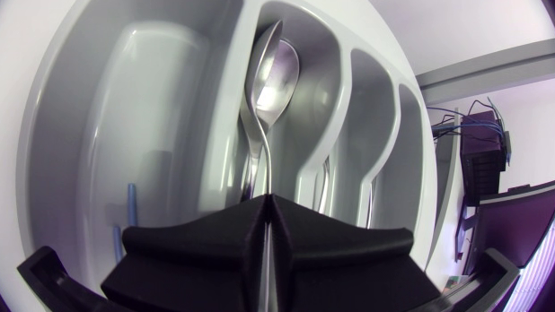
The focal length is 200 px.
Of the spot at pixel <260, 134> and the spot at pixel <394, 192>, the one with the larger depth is the spot at pixel <394, 192>.
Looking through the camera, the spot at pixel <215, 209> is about three inches away.
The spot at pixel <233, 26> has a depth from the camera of three inches.
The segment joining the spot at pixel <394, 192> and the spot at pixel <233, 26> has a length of eight inches.
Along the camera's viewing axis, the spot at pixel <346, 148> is seven inches out.
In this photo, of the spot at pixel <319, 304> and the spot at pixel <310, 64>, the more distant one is the spot at pixel <310, 64>.
